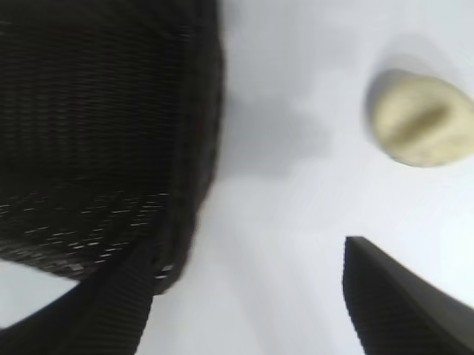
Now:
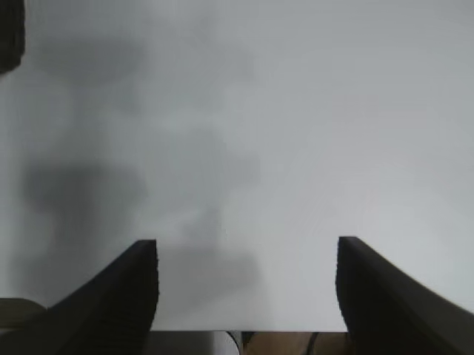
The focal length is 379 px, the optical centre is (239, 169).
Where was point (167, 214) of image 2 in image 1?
out of view
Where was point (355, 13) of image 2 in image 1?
out of view
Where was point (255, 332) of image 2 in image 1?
out of view
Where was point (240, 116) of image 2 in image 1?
out of view
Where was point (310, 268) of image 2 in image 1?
out of view
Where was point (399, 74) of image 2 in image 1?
out of view
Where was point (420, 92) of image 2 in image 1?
out of view
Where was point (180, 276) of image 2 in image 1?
out of view
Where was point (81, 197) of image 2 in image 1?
out of view
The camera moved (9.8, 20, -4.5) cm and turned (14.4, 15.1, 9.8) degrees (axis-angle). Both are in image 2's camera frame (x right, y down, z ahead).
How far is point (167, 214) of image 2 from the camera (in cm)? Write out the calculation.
Same point in image 1: out of view, so can't triangulate
Depth ≈ 29.1 cm
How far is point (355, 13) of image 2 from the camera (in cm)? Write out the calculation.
Same point in image 1: out of view, so can't triangulate
Depth ≈ 31.8 cm
